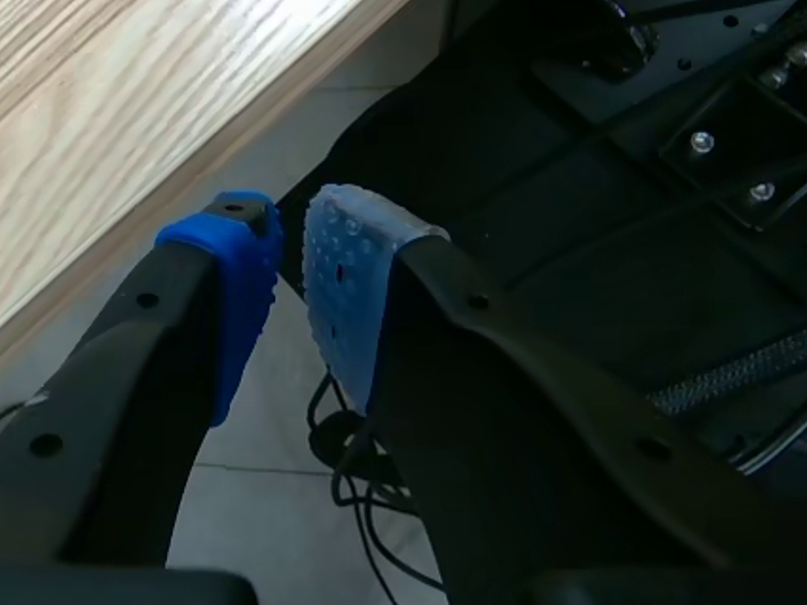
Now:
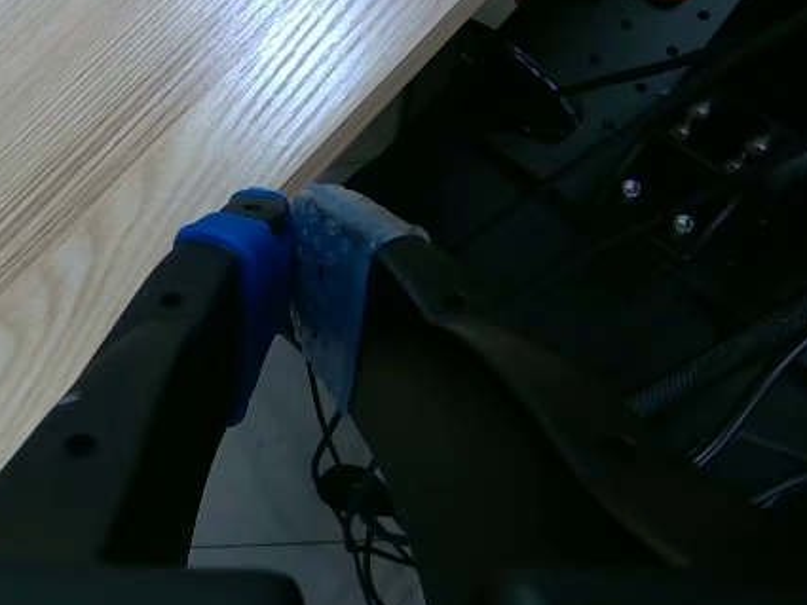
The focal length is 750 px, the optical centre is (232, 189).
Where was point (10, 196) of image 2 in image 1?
out of view
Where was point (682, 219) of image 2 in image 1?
[761, 186]
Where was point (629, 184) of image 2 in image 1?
[700, 138]
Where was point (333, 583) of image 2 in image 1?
[335, 516]
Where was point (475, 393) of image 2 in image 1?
on the gripper
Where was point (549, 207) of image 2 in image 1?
[600, 158]
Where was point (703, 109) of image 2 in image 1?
out of view
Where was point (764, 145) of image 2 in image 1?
out of view
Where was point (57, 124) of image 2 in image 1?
out of view
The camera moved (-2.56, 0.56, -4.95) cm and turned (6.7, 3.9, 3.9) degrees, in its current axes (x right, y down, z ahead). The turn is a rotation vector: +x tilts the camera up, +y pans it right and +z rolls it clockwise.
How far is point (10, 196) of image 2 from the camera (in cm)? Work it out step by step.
Same point in image 1: out of view, so can't triangulate
Estimated depth: about 21.9 cm
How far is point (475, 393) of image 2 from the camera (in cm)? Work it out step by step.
Same point in image 1: it moves with the camera, so can't triangulate
Estimated depth: about 7.7 cm
